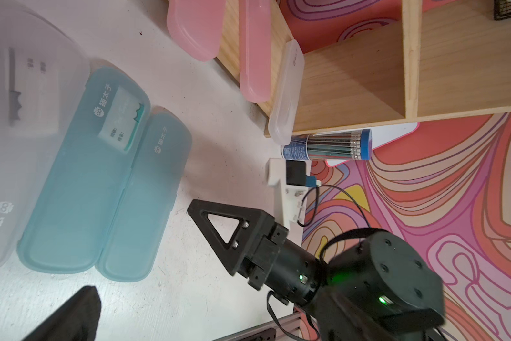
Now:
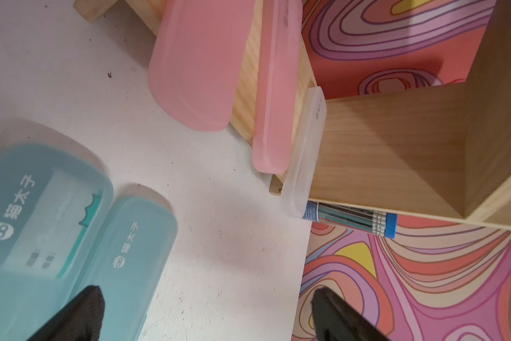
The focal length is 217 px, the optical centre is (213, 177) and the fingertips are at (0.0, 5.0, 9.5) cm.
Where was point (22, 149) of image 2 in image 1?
[103, 70]
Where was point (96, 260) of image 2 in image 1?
[143, 147]
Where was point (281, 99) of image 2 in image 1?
[258, 44]
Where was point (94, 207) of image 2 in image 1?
[140, 111]
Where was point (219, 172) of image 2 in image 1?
[220, 110]
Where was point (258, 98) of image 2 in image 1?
[240, 43]
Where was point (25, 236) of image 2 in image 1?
[109, 118]
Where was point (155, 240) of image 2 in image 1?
[178, 142]
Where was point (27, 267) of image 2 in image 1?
[111, 137]
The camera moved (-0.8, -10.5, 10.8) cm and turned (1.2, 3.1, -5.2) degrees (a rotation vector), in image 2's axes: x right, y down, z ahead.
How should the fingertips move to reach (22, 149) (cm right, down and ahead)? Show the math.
In image 1: (103, 70)
Lens distortion: small, but non-square pixels can throw off triangulation
Depth ≈ 13.8 cm
Right of the camera ≈ -12.2 cm
Down from the camera ≈ -1.6 cm
From the fingertips = (right, down, depth) − fingertips = (-12.2, -1.6, 13.8) − (0.0, 5.0, 9.5) = (-12.2, -6.6, 4.3) cm
Between the fingers? no
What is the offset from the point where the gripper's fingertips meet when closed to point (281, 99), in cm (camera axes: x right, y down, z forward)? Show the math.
In image 1: (258, 44)
Lens distortion: small, but non-square pixels can throw off triangulation
Depth ≈ 26.2 cm
Right of the camera ≈ 8.3 cm
Down from the camera ≈ -8.8 cm
From the fingertips = (right, down, depth) − fingertips = (8.3, -8.8, 26.2) − (0.0, 5.0, 9.5) = (8.3, -13.8, 16.7) cm
Between the fingers? no
